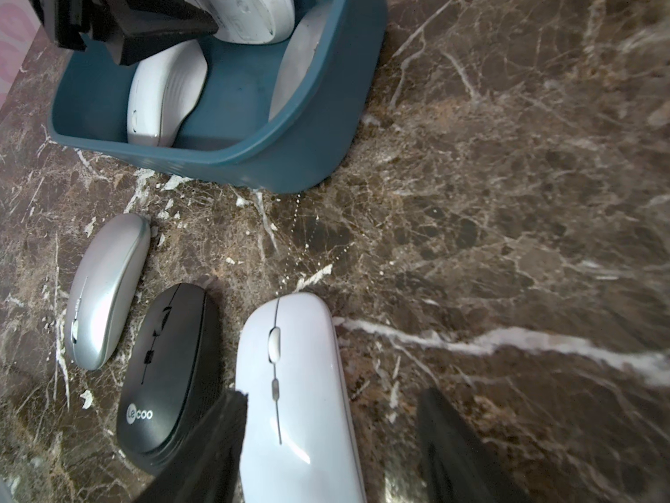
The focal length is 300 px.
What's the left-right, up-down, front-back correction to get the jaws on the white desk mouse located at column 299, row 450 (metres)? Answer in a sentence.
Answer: The white desk mouse located at column 299, row 450 is 0.012m to the left, 0.041m down and 0.012m forward.
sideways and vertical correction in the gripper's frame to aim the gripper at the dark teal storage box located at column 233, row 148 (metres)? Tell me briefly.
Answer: Shift 0.040m to the left and 0.063m up.
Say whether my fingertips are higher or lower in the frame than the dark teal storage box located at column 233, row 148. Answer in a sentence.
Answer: In the frame, the fingertips appear lower than the dark teal storage box located at column 233, row 148.
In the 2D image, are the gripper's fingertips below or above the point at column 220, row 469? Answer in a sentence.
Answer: The gripper's fingertips appear above the point at column 220, row 469 in the 2D image.
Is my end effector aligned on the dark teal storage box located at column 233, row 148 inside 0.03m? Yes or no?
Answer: no
